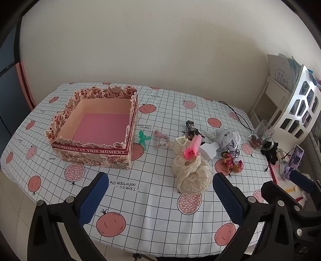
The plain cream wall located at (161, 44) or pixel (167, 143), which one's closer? Pixel (167, 143)
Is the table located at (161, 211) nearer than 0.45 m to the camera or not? Yes
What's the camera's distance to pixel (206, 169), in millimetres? About 275 mm
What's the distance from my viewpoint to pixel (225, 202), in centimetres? About 7.9 cm
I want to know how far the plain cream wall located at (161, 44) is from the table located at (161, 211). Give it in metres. About 0.701 m
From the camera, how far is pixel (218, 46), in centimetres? About 45.3 cm
